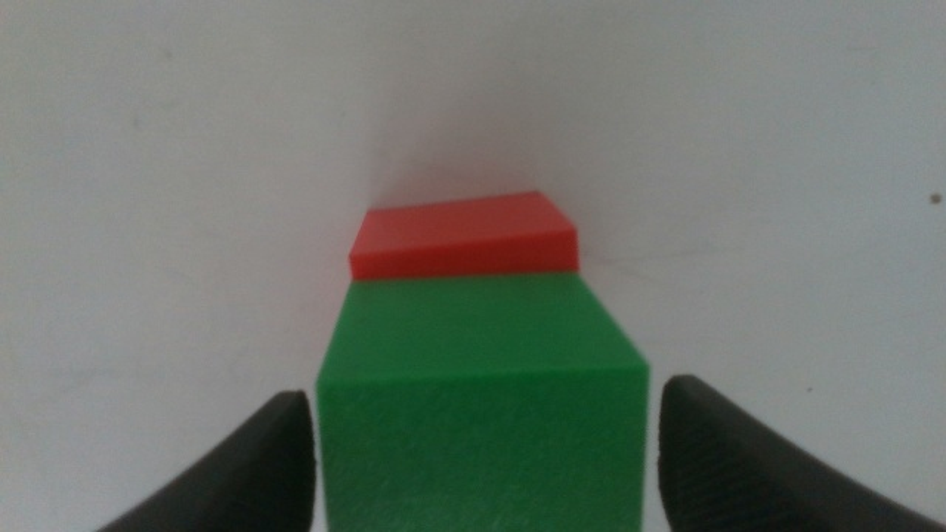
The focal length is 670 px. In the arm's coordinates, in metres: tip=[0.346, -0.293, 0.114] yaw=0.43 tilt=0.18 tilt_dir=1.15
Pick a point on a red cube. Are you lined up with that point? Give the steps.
Red cube: at (461, 235)
Going straight down, the gripper lands at: (494, 440)
Gap right in the image ≈ 0.000 m
Gap up in the image ≈ 0.027 m
Image right, in the arm's axes = (cos(yaw), sin(yaw)) = (cos(0.43), sin(0.43)) = (0.909, 0.417)
Image up, in the arm's axes = (-sin(yaw), cos(yaw)) = (-0.417, 0.909)
Move = gap right * image right + gap up * image up = 0.000 * (0.909, 0.417) + 0.027 * (-0.417, 0.909) = (-0.011, 0.025) m
Target = tip + move = (0.346, -0.293) + (-0.011, 0.025) = (0.335, -0.268) m
Length of the move = sqrt((-0.011)^2 + 0.025^2) = 0.027 m
Lined up (within 0.02 m)? 0.027 >= 0.02, so no
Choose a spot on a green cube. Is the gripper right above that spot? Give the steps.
Green cube: at (484, 399)
Going straight down, the gripper lands at: (494, 440)
Gap right in the image ≈ -0.005 m
Gap up in the image ≈ 0.018 m
Image right, in the arm's axes = (cos(yaw), sin(yaw)) = (cos(0.43), sin(0.43)) = (0.909, 0.417)
Image up, in the arm's axes = (-sin(yaw), cos(yaw)) = (-0.417, 0.909)
Move = gap right * image right + gap up * image up = -0.005 * (0.909, 0.417) + 0.018 * (-0.417, 0.909) = (-0.012, 0.014) m
Target = tip + move = (0.346, -0.293) + (-0.012, 0.014) = (0.334, -0.279) m
Length of the move = sqrt((-0.012)^2 + 0.014^2) = 0.018 m
Lined up (within 0.02 m)? 0.018 < 0.02, so yes
